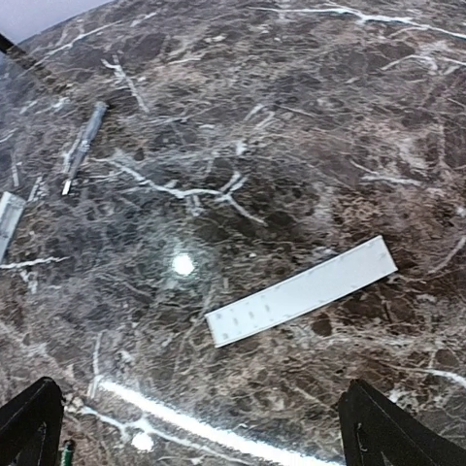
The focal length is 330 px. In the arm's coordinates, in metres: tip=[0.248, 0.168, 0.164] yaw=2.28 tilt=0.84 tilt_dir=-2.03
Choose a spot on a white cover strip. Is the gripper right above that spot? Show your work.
White cover strip: at (334, 279)
Spot straight below the gripper: (289, 361)
Offset right in the picture ≈ 0.037 m
Offset up in the picture ≈ 0.059 m
Picture right, in the arm's axes = (cos(yaw), sin(yaw)) = (cos(2.28), sin(2.28)) = (-0.651, 0.759)
Picture up, in the arm's axes = (-sin(yaw), cos(yaw)) = (-0.759, -0.651)
Move = offset right × picture right + offset up × picture up = 0.037 × (-0.651, 0.759) + 0.059 × (-0.759, -0.651) = (-0.069, -0.010) m
Target = tip + move = (0.248, 0.168) + (-0.069, -0.010) = (0.179, 0.158) m
Length of the move = √((-0.069)² + (-0.010)²) = 0.070 m
Lined up (within 0.02 m)? 0.070 ≥ 0.02, so no
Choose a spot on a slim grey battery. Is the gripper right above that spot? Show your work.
Slim grey battery: at (92, 126)
Spot straight below the gripper: (289, 361)
Offset right in the picture ≈ -0.216 m
Offset up in the picture ≈ 0.269 m
Picture right, in the arm's axes = (cos(yaw), sin(yaw)) = (cos(2.28), sin(2.28)) = (-0.651, 0.759)
Picture up, in the arm's axes = (-sin(yaw), cos(yaw)) = (-0.759, -0.651)
Move = offset right × picture right + offset up × picture up = -0.216 × (-0.651, 0.759) + 0.269 × (-0.759, -0.651) = (-0.064, -0.339) m
Target = tip + move = (0.248, 0.168) + (-0.064, -0.339) = (0.184, -0.171) m
Length of the move = √((-0.064)² + (-0.339)²) = 0.345 m
Lined up (within 0.02 m)? 0.345 ≥ 0.02, so no
